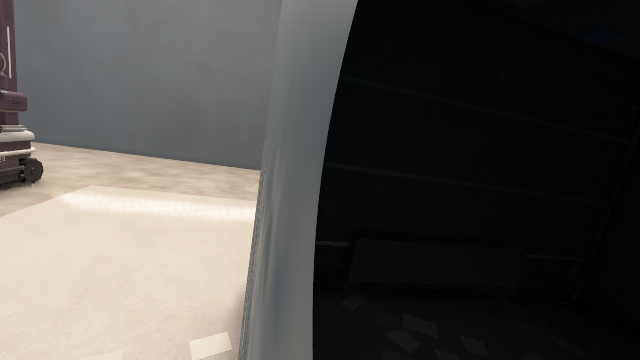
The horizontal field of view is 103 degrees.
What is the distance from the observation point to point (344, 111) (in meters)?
0.65

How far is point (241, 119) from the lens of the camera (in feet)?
8.01

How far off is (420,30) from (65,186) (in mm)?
1678

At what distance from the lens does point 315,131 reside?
24 mm

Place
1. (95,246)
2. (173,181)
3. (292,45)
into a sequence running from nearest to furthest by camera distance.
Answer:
(292,45) < (95,246) < (173,181)

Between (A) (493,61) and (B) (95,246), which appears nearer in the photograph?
(A) (493,61)

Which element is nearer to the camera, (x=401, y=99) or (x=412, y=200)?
(x=401, y=99)

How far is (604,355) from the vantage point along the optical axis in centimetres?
67.8

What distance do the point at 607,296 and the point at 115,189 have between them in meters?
2.14

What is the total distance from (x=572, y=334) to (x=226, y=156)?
248.3 centimetres

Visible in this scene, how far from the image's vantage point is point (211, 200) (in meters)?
1.39

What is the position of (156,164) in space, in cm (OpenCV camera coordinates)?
(-132.5, -12.6, 207.7)

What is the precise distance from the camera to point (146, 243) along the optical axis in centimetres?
85.1

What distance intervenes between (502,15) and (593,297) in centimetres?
105.6

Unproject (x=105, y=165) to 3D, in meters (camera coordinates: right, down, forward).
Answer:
(-1.491, -0.101, 1.782)

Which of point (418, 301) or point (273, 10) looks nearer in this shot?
point (418, 301)

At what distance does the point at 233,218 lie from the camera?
1.19 meters

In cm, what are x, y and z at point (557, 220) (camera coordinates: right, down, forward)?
(82.2, 14.0, 88.7)

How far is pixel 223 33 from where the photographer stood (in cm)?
226.5

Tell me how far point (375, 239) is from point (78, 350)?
0.65 meters

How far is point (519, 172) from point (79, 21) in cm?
308.6

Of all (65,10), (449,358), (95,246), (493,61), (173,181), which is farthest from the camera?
(65,10)

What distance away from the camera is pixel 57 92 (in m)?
2.10
